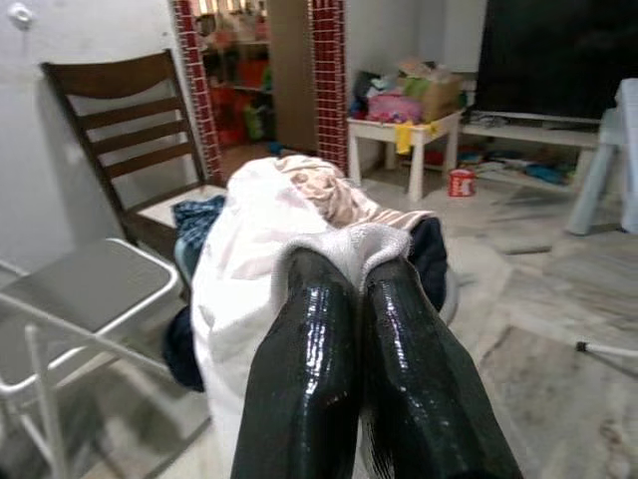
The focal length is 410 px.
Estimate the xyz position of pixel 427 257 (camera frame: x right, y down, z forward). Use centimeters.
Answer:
(15.7, 2.3, 61.1)

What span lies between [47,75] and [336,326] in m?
1.369

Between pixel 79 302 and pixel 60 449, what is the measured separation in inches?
11.56

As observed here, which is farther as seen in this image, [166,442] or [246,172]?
[166,442]

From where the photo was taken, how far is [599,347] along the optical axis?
1.179m

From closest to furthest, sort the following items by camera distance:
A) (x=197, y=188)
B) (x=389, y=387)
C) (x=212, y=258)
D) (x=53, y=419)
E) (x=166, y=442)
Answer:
1. (x=389, y=387)
2. (x=212, y=258)
3. (x=53, y=419)
4. (x=166, y=442)
5. (x=197, y=188)

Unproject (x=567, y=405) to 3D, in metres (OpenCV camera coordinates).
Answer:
(0.639, 0.425, 1.055)

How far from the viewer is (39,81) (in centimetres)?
112.4

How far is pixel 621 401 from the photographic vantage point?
3.467 ft

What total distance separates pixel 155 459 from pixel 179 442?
2.59 inches

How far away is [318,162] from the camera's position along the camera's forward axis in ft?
2.339

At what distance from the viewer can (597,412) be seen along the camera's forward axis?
1.033m

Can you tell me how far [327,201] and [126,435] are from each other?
2.914 feet

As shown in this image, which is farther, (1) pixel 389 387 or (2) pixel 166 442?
(2) pixel 166 442

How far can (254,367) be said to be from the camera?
0.069 m

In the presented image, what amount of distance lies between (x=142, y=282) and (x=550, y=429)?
1.055 m

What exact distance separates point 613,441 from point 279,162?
101.8 cm

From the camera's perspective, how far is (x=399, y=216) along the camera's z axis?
663 mm

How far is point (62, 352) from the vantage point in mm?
778

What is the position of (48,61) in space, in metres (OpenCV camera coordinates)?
(-0.770, -0.509, 1.127)

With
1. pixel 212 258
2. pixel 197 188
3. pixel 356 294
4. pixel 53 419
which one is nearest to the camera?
pixel 356 294

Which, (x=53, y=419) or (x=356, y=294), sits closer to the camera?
(x=356, y=294)

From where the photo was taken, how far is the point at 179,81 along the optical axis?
138.3 cm
